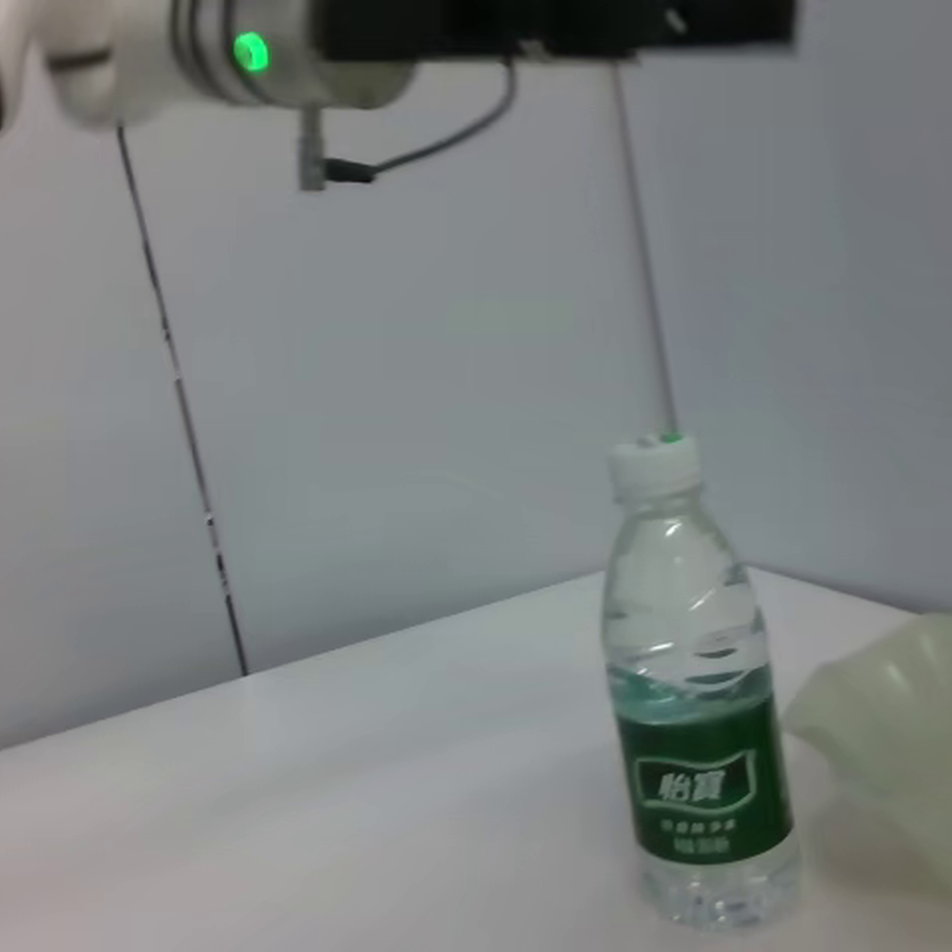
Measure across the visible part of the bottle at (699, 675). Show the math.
Real size ≈ 5.9 cm
Edge pixels: (610, 689), (771, 664)
Size in pixels = √((771 - 610)² + (689 - 664)²) = 163 px
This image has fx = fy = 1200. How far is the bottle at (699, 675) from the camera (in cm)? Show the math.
Distance from the camera = focal length · real size / size in pixels = 1200 · 5.9 / 163 = 43.4 cm
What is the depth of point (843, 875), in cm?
46.4
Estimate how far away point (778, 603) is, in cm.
78.9
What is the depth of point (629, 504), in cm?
43.5
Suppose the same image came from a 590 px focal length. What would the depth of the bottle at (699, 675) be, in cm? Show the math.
Distance from the camera = focal length · real size / size in pixels = 590 · 5.9 / 163 = 21.4 cm
